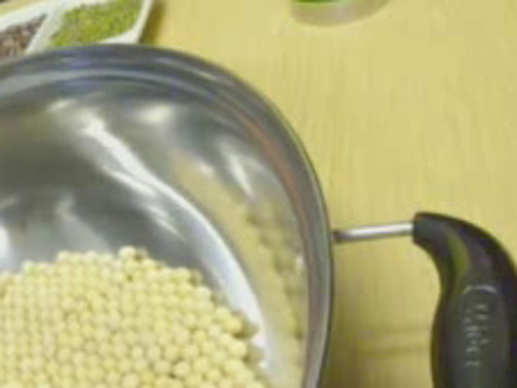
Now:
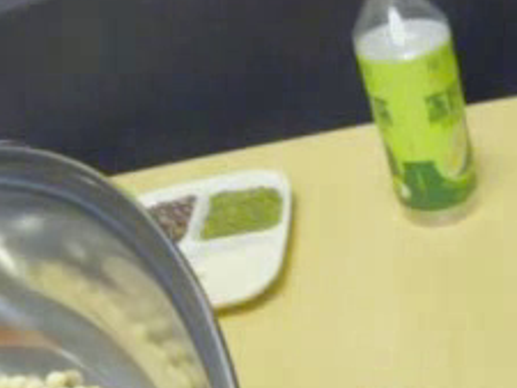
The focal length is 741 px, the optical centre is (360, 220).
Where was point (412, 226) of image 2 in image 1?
[302, 25]
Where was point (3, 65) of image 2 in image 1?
out of view
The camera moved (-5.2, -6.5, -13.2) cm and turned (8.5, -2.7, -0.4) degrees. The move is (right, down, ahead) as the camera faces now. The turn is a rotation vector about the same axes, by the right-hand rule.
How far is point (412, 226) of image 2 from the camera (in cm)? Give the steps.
In image 1: (302, 25)
Lens distortion: too large to triangulate
Depth: about 54.9 cm
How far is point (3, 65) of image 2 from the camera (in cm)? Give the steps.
In image 1: out of view, so can't triangulate
Depth: about 75.5 cm
